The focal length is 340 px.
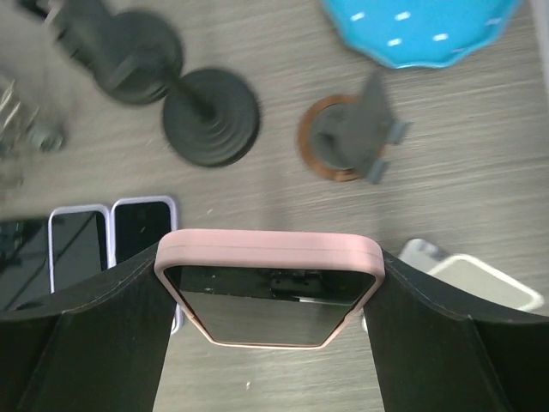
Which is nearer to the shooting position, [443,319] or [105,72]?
[443,319]

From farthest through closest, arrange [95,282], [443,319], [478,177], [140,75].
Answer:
1. [140,75]
2. [478,177]
3. [95,282]
4. [443,319]

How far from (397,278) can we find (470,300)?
2.1cm

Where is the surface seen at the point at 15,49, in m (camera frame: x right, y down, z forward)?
(-0.318, -0.190, 0.406)

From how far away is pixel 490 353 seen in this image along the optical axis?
0.178 feet

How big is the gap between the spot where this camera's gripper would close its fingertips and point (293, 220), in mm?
216

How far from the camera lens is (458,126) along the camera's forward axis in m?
0.350

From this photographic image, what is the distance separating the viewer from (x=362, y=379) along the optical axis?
1.147 ft

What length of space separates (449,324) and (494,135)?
354mm

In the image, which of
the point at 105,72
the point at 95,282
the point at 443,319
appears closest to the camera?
the point at 443,319

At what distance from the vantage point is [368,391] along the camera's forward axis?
34.8cm

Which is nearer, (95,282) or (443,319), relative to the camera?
(443,319)

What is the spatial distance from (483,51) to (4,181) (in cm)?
56.1

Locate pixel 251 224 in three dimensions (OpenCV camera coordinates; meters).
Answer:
(-0.026, 0.021, 0.368)

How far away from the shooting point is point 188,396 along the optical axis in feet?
1.205

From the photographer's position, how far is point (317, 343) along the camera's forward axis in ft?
0.610

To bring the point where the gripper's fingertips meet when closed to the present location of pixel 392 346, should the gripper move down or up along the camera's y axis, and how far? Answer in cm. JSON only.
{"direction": "down", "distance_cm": 2.4}

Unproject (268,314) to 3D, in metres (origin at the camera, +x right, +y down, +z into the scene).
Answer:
(-0.003, 0.045, 0.140)

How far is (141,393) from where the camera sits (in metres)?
0.099

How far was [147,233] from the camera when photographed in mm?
367

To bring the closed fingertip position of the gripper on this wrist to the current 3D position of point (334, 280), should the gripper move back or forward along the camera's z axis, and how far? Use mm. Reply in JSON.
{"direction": "back", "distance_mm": 44}

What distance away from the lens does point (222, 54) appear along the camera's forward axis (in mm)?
379

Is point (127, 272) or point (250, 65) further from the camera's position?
point (250, 65)

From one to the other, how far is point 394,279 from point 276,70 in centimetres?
32.6

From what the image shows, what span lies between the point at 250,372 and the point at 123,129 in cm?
30.9

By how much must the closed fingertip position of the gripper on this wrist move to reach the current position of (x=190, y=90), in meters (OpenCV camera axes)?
(-0.071, -0.118, 0.142)

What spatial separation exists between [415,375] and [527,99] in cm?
37.9
